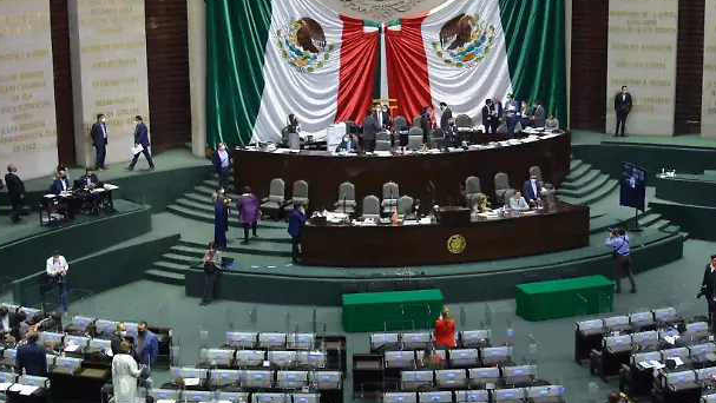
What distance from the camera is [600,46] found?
3084 centimetres

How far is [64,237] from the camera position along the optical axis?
24.0 m

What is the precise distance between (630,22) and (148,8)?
37.6 feet

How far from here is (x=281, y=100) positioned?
28.9 metres

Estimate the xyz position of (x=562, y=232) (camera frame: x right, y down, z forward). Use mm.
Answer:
(3937, 598, 24403)

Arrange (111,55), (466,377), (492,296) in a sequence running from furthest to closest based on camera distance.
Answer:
(111,55)
(492,296)
(466,377)

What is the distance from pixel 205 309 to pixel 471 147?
22.0ft

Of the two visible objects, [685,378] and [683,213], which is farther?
[683,213]

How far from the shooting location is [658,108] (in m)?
30.3

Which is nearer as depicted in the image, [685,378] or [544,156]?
[685,378]

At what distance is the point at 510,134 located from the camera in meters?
27.1

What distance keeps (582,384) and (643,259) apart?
6193mm

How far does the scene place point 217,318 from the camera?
876 inches

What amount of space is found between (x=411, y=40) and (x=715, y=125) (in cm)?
751

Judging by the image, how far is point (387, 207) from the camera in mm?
24679

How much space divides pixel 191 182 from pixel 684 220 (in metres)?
10.7

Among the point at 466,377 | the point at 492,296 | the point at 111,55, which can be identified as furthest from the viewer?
the point at 111,55

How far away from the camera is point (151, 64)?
94.2 ft

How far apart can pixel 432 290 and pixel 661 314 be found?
13.5ft

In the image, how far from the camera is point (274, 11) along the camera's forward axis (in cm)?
2880

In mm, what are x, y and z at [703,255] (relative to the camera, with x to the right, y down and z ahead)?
(7024, 1084, 25739)

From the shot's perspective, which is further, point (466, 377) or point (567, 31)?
point (567, 31)

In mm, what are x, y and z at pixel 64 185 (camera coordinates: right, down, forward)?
(-5795, -317, 24872)
